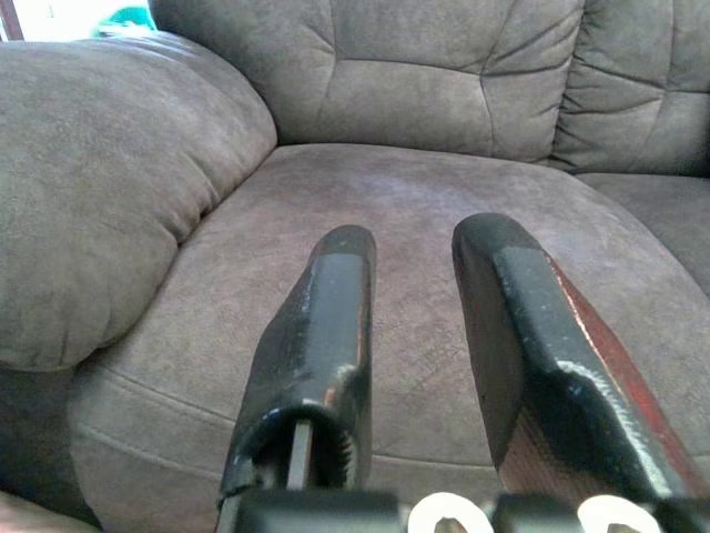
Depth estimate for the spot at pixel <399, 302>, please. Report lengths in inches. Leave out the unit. 13.1
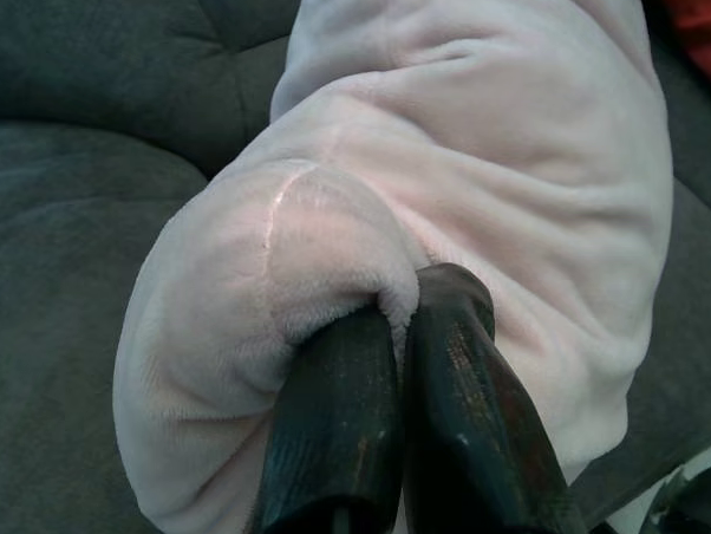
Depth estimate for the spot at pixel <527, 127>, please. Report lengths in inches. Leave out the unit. 5.0
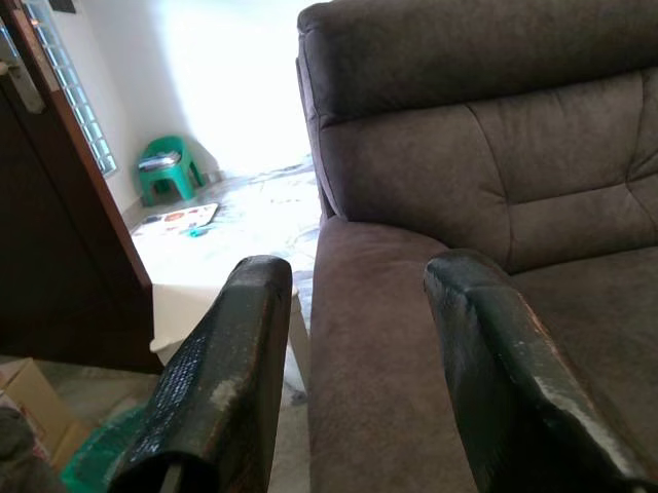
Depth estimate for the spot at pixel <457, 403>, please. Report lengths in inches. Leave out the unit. 3.3
